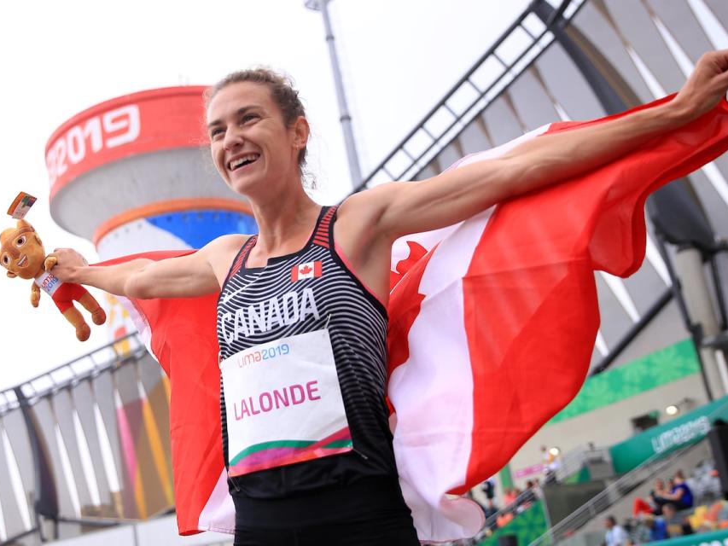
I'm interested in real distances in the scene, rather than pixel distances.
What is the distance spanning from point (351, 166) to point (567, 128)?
53.6ft

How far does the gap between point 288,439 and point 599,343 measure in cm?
1782

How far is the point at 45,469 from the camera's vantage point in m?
24.2

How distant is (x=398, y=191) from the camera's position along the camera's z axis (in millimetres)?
2281

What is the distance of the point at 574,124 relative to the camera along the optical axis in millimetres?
2296

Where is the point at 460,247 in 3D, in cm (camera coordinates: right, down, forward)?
(27, -7, 234)

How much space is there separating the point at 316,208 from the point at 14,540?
25.7 metres

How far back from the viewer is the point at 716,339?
15.8 meters

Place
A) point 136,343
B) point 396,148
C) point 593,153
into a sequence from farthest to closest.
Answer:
point 136,343
point 396,148
point 593,153

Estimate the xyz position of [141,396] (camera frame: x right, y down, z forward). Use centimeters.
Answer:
(-591, 327, 2207)

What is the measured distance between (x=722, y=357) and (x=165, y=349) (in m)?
15.2

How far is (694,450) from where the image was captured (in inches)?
603

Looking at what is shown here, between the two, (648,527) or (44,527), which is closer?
(648,527)

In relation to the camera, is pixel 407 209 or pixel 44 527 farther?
pixel 44 527

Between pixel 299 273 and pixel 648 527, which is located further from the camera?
pixel 648 527

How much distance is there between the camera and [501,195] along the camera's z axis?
7.24 feet

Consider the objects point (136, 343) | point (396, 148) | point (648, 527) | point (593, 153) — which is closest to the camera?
point (593, 153)

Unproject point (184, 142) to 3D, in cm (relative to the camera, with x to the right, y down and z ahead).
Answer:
(-511, -371, 2374)

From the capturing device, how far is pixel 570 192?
2.13m

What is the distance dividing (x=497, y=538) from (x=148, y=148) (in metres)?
14.6

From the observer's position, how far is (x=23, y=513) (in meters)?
24.6

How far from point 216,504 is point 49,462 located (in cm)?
2372

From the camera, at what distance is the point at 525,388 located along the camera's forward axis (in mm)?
2059
